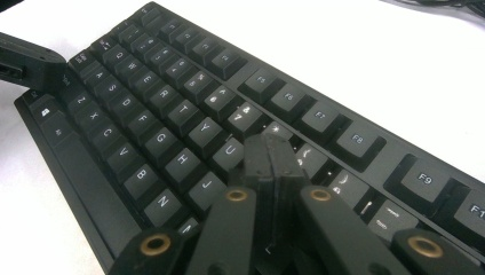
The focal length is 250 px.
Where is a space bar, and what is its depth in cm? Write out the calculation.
Position in the image: (118, 227)
Edge pixels: (82, 203), (110, 186)
Span in pixels = sqrt((110 - 82)^2 + (203 - 186)^2) = 33 px
Actual span ≈ 1.6 cm
Depth = focal length * actual span / span in pixels = 250 * 1.6 / 33 = 12.1 cm
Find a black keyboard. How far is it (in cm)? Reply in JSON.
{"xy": [168, 94], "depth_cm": 14.2}
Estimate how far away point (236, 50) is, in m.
0.152
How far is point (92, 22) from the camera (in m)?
0.239
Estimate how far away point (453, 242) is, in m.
0.085
